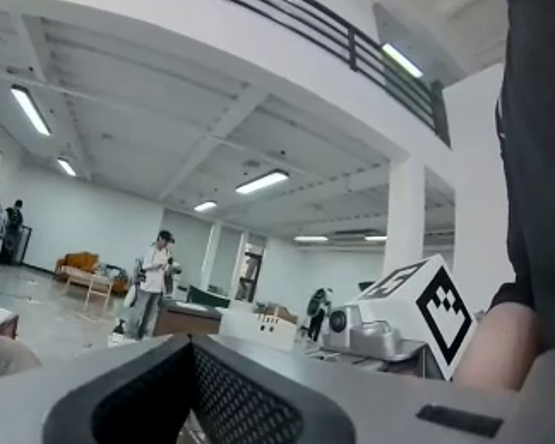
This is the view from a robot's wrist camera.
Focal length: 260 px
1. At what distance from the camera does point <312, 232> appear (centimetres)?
Its depth is about 518.2 cm.
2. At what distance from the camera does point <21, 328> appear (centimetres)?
Its depth is about 191.4 cm.
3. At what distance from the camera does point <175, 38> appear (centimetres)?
Its depth is about 126.8 cm.
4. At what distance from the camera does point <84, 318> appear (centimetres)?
Its depth is about 298.0 cm.
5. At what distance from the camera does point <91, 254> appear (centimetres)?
Its depth is about 389.1 cm.
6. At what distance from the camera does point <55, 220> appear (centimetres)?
Its depth is about 357.8 cm.
